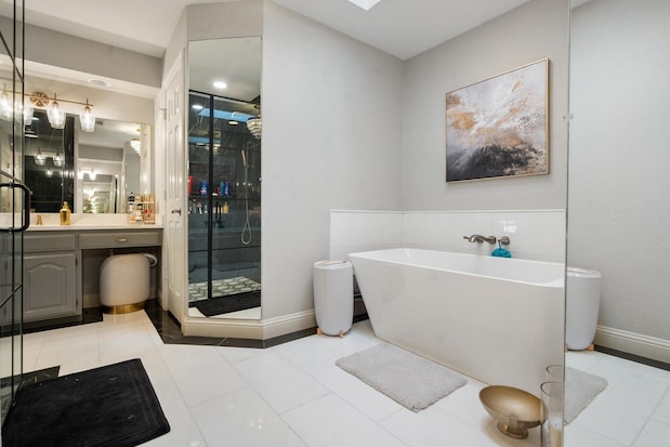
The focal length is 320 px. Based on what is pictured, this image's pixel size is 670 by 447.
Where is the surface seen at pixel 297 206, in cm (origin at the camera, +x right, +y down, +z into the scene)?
(-33, -15, 274)

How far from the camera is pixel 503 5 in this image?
2.60 metres

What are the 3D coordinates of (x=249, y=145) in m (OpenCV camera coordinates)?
(-0.75, -0.68, 2.78)

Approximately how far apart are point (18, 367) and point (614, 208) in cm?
290

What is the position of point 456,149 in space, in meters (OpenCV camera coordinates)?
(1.17, -0.71, 3.04)

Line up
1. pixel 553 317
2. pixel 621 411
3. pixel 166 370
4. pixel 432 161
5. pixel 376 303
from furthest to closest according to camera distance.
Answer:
pixel 432 161, pixel 376 303, pixel 166 370, pixel 553 317, pixel 621 411

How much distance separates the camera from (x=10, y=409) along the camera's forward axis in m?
1.62

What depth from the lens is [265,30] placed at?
8.33ft

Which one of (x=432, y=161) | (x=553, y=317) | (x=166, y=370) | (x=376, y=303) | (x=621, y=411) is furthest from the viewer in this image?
(x=432, y=161)

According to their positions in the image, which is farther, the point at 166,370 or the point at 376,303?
the point at 376,303

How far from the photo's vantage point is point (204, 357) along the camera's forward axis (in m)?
2.26

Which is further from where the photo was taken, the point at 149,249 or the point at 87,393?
the point at 149,249

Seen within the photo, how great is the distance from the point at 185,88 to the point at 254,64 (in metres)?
0.63

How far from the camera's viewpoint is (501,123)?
8.88 ft

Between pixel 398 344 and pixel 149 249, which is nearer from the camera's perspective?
pixel 398 344

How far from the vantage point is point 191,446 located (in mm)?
1388

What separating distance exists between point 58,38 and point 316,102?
2484 mm

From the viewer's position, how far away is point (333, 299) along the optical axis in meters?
2.59

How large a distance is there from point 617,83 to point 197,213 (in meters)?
2.84

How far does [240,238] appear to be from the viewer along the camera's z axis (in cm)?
291

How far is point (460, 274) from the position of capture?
1.93 m

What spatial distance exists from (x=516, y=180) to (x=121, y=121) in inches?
161

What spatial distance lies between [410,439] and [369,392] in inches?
16.4
